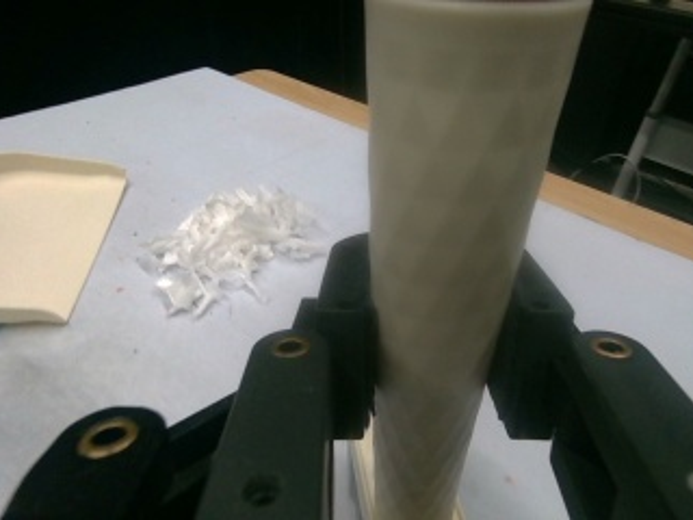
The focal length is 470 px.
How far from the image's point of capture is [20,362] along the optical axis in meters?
0.280

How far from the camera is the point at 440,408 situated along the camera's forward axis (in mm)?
85

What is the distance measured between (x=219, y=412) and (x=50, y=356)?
261 mm

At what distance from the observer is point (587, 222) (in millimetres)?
406

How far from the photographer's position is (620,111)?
1489 mm

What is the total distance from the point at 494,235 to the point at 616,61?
1.739 m

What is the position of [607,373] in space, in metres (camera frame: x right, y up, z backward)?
(0.036, -0.016, -0.062)

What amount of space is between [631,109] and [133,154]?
5.076ft

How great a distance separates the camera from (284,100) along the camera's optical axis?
1.956 feet

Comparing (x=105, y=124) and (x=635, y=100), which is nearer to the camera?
(x=105, y=124)

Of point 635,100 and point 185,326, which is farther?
point 635,100

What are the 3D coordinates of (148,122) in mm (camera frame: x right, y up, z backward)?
(-215, 150, -532)

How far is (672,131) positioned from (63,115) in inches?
62.18

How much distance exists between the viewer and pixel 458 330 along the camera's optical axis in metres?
0.073

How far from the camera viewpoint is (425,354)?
7.7 cm

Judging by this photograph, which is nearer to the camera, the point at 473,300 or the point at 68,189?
the point at 473,300

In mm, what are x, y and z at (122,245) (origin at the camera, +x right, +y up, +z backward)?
(-165, 10, -364)

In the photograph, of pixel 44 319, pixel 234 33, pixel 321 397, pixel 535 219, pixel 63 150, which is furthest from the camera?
pixel 234 33

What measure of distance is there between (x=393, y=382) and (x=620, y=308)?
11.87 inches

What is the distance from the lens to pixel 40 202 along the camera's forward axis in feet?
1.331

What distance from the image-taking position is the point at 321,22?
145.8cm

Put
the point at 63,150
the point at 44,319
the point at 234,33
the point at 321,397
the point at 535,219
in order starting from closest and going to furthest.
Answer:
1. the point at 321,397
2. the point at 44,319
3. the point at 535,219
4. the point at 63,150
5. the point at 234,33

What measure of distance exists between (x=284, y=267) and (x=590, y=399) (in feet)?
0.977
